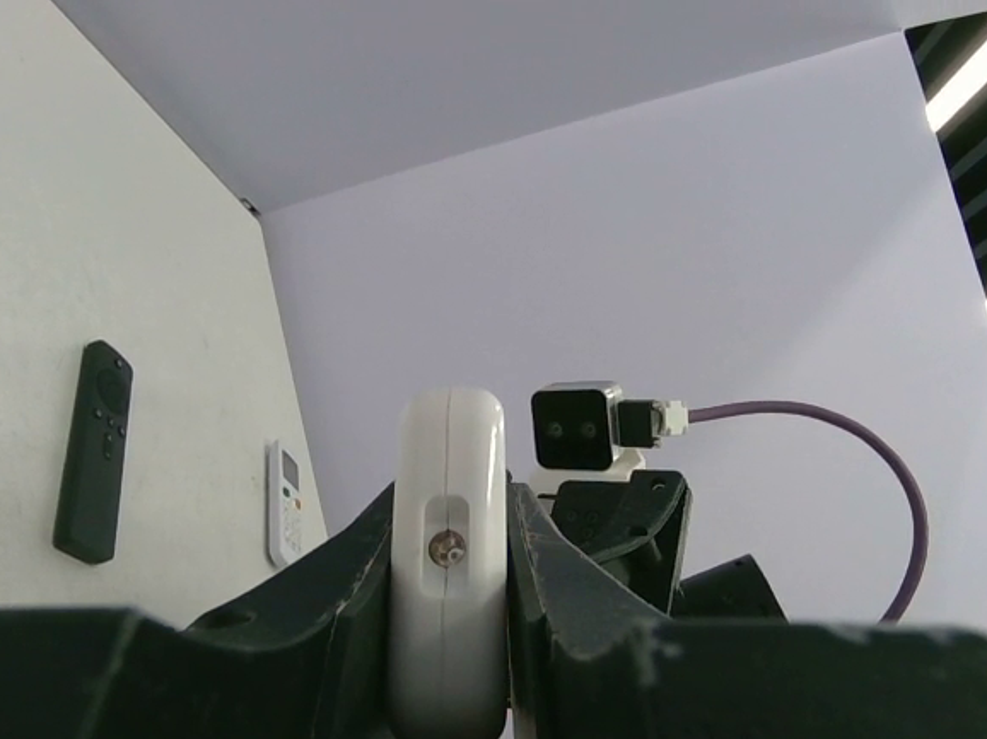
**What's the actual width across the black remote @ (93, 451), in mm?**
35 mm.

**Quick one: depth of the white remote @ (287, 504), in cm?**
68.1 cm.

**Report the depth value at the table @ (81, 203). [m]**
0.493 m.

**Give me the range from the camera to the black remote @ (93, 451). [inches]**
16.1 in.

